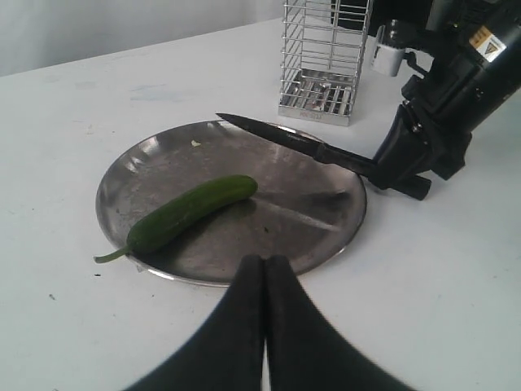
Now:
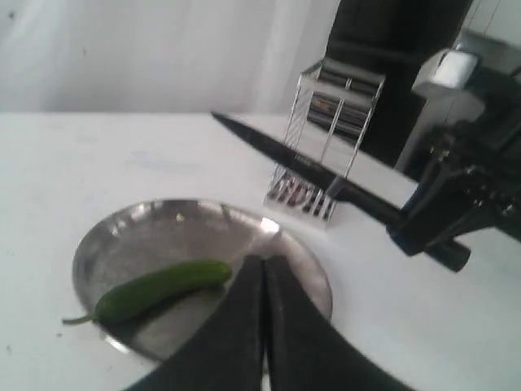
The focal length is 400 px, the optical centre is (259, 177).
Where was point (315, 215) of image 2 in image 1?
[335, 113]
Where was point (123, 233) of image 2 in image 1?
[140, 169]
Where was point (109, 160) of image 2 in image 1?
[111, 101]
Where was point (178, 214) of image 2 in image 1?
[193, 141]
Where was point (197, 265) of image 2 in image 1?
[220, 184]
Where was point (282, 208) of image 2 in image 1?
[299, 113]
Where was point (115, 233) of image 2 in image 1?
[132, 170]
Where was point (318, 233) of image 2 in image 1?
[341, 130]
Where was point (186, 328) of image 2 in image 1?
[222, 246]
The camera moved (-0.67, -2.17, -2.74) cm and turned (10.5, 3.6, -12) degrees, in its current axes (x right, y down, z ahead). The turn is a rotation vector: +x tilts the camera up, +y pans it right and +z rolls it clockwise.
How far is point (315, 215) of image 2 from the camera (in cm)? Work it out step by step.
In image 1: (335, 113)
Lens distortion: small
Without the rotation = (335, 113) rotated by (-10.5, -3.6, 12) degrees = (313, 201)
Disparity in y = 201 - 215 = -14 px
Pixels from centre = 201 - 177 = 24 px
Depth = (focal length × move down - pixels from centre × move ahead) / disparity = (400 × (-2.17) - 24 × (-2.74)) / (-14) = (-868 - (-65.76)) / (-14) = -802.24 / (-14) = 57.3 cm
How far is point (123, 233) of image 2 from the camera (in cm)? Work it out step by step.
In image 1: (140, 169)
Lens distortion: small
Without the rotation = (140, 169) rotated by (-10.5, -3.6, 12) degrees = (108, 215)
Disparity in y = 215 - 233 = -18 px
Pixels from centre = 215 - 177 = 38 px
Depth = (focal length × move down - pixels from centre × move ahead) / disparity = (400 × (-2.17) - 38 × (-2.74)) / (-18) = (-868 - (-104.12)) / (-18) = -763.88 / (-18) = 42.4 cm
